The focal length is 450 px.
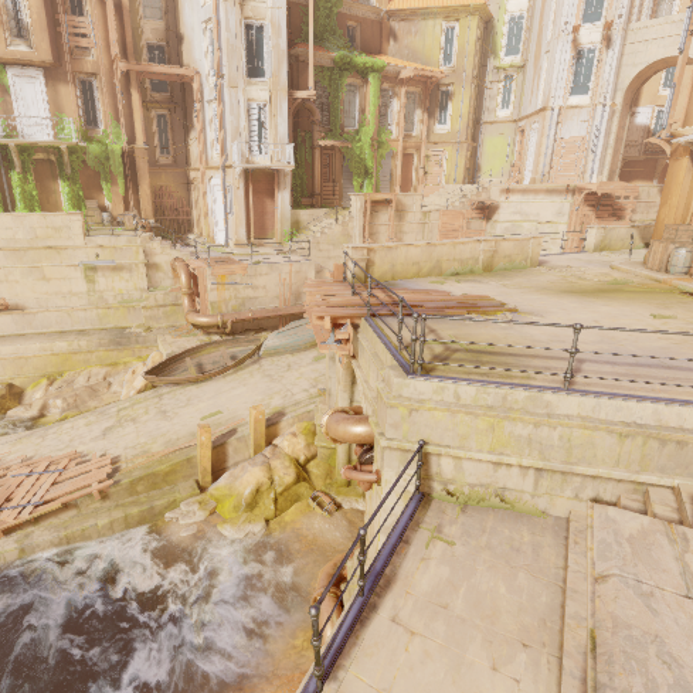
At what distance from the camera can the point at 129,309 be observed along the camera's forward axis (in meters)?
22.2

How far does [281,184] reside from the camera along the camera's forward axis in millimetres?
25995

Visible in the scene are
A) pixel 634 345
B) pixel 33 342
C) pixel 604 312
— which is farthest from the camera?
pixel 33 342

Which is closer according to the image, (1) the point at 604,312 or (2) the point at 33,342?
(1) the point at 604,312

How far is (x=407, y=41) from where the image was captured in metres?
32.1

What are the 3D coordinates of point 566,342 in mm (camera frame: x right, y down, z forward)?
(4139, -89, 9055)

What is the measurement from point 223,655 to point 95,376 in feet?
47.2

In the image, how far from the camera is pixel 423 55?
1272 inches

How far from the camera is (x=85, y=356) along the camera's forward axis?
20.4 metres

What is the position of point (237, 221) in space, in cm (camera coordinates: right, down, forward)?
(-636, -720, 2558)

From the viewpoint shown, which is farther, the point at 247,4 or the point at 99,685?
the point at 247,4

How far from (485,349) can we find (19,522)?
511 inches

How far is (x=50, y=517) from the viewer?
12464 millimetres

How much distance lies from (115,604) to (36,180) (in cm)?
2285

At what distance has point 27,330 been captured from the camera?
68.2 feet

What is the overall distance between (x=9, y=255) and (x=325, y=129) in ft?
65.3

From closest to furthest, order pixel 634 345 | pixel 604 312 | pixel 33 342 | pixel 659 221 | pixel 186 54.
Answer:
pixel 634 345 < pixel 604 312 < pixel 659 221 < pixel 33 342 < pixel 186 54

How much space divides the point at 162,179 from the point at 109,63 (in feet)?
21.6

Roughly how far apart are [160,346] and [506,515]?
57.7 ft

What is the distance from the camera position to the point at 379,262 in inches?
563

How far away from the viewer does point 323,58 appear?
1088 inches

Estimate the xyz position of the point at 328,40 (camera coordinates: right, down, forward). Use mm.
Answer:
(-1288, -19771, 29041)
